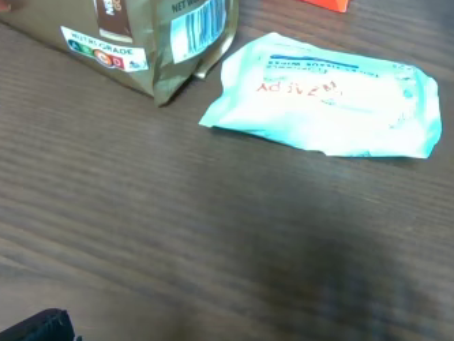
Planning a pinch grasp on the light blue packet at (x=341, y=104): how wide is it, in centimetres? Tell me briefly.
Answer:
The width across the light blue packet at (x=341, y=104) works out to 5.8 cm.
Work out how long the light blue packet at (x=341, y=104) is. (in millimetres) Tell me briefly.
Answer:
Physically, the light blue packet at (x=341, y=104) is about 127 mm in length.
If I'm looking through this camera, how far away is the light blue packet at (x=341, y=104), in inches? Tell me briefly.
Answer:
The light blue packet at (x=341, y=104) sits 9.2 in from the camera.
